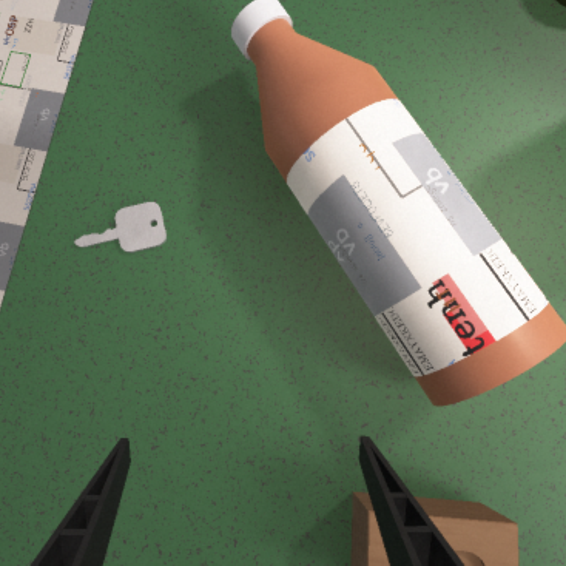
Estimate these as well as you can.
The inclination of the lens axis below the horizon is 79 degrees.
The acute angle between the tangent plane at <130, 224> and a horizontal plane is 0 degrees.
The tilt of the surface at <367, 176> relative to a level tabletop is 19 degrees.
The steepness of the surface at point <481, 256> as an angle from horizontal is 17 degrees.
